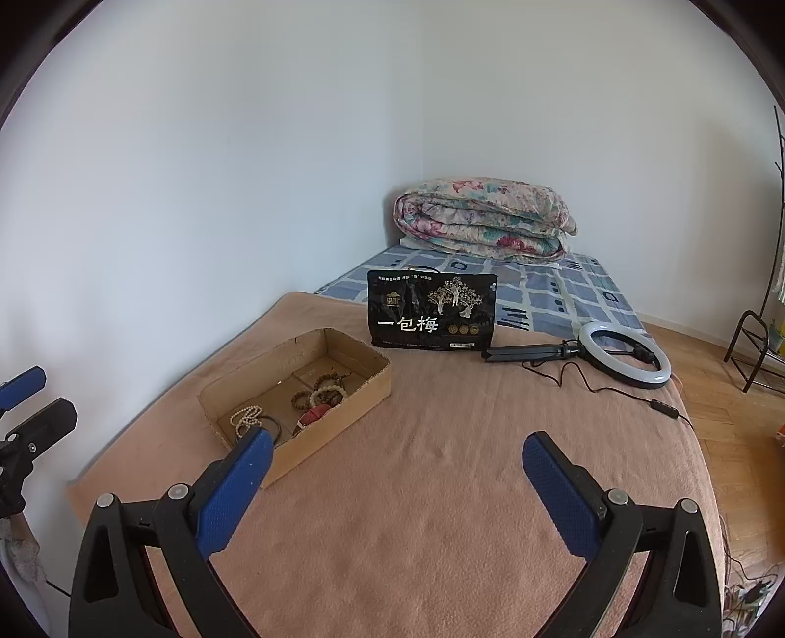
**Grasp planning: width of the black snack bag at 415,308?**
14.4 cm

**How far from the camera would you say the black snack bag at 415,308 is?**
55.0 cm

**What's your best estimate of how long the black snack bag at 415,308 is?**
23.4 cm

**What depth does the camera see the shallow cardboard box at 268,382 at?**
46.5 cm

